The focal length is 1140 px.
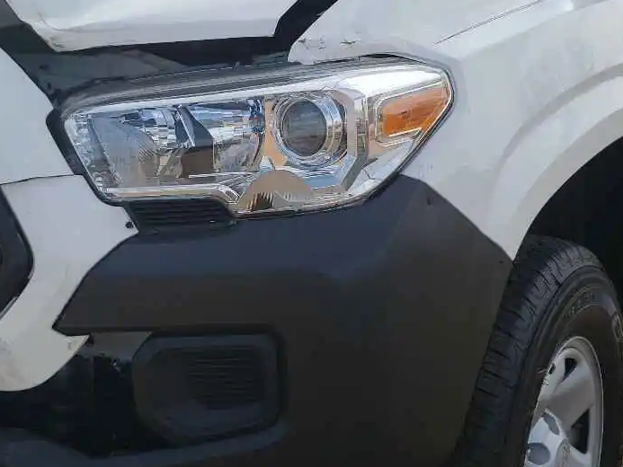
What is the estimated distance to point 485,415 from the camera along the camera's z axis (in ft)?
6.00

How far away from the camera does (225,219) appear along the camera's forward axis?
1578mm

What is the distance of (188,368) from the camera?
5.14 feet

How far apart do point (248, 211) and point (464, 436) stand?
541 mm

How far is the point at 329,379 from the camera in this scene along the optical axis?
155cm

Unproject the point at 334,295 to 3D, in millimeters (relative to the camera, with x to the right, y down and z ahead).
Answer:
(31, 84, 1531)

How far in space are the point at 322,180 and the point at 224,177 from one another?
0.14 metres

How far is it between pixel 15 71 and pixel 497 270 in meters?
0.77

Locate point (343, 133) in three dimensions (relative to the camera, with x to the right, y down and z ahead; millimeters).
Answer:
(44, -140, 1604)

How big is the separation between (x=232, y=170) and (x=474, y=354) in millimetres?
459

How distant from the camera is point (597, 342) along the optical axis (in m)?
2.24

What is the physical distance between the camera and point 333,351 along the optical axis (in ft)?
5.06

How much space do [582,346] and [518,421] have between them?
0.39 m

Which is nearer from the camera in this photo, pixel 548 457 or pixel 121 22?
pixel 121 22

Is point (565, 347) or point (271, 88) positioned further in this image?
point (565, 347)

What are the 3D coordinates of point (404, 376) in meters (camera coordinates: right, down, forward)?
(0.13, 0.20, 1.60)

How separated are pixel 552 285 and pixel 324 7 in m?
0.65

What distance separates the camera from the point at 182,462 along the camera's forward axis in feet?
5.11

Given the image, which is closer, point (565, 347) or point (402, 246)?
point (402, 246)

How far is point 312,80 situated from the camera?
5.30 feet

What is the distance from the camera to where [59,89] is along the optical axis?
1.60 m
